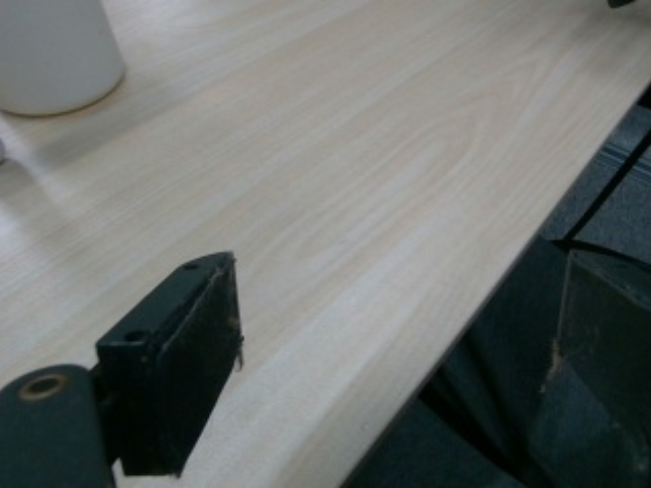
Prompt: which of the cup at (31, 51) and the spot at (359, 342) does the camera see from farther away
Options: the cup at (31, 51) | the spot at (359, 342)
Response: the cup at (31, 51)

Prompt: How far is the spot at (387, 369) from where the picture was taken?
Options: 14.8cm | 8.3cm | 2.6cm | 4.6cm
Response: 14.8cm

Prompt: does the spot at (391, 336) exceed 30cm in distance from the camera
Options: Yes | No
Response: No

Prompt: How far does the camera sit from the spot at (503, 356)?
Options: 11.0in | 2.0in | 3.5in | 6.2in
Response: 11.0in

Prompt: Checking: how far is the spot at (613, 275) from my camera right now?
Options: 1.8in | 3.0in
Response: 3.0in

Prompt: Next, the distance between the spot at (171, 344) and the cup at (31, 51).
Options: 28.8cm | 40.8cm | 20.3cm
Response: 20.3cm

